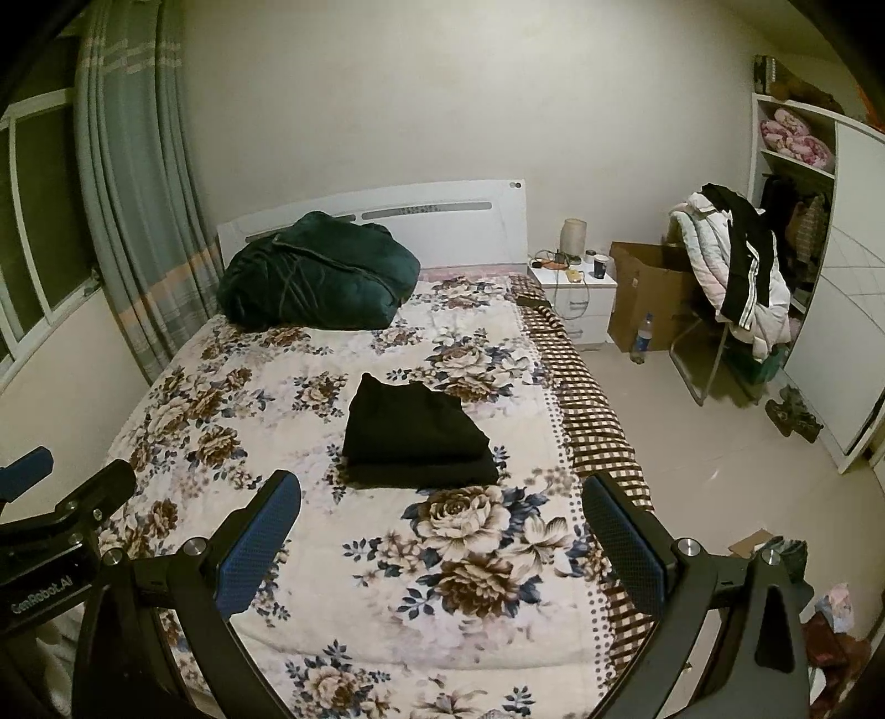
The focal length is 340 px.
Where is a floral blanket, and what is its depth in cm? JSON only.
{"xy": [468, 603], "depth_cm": 49.7}
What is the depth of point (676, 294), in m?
1.471
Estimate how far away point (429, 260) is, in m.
1.684
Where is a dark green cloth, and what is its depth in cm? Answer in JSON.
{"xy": [327, 273], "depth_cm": 124.2}
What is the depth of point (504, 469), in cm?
71.5
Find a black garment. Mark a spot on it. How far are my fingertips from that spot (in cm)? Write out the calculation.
Where the fingertips would meet: at (444, 469), depth: about 12.9 cm
Black garment: at (410, 435), depth: about 68.0 cm
Ahead = object depth - fingertip depth = 68.0 - 12.9 = 55.1 cm
Right of the fingertips: about -6.5 cm
Down from the fingertips: about 8.4 cm
Distance = sqrt(ahead^2 + right^2 + down^2) = sqrt(55.1^2 + (-6.5)^2 + 8.4^2) = 56.1 cm
